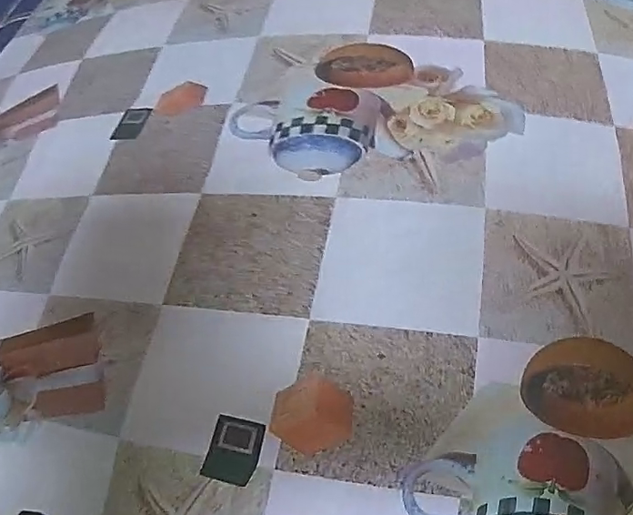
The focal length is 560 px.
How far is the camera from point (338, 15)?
330 millimetres

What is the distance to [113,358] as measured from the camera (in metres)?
0.228

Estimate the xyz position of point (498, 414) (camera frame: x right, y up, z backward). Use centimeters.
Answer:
(6.6, -5.5, -18.9)

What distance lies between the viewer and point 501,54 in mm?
289

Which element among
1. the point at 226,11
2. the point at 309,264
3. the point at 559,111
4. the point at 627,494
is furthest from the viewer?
the point at 226,11

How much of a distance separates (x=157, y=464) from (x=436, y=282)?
0.132 metres

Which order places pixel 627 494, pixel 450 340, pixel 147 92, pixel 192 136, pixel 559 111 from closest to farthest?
pixel 627 494 < pixel 450 340 < pixel 559 111 < pixel 192 136 < pixel 147 92

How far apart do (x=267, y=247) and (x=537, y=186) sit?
12.4cm

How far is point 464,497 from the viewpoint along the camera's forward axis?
0.174 m

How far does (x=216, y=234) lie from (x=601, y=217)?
17.5cm

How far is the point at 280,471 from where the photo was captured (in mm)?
190

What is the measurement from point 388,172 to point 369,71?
7.5 centimetres

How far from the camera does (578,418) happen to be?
0.182 m

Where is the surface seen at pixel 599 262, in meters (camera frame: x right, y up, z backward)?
(0.119, 0.002, -0.214)

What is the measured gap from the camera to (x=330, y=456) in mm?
190

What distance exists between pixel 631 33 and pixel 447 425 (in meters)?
0.270

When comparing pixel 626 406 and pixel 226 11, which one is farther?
pixel 226 11

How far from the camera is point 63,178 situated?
0.299 metres

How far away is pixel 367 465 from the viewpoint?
0.610 ft

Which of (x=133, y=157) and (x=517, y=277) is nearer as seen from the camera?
(x=517, y=277)

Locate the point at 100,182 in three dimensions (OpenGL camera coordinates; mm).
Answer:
(-117, 44, -290)

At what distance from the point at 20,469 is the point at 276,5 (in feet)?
1.029

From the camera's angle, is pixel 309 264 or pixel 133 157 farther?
pixel 133 157
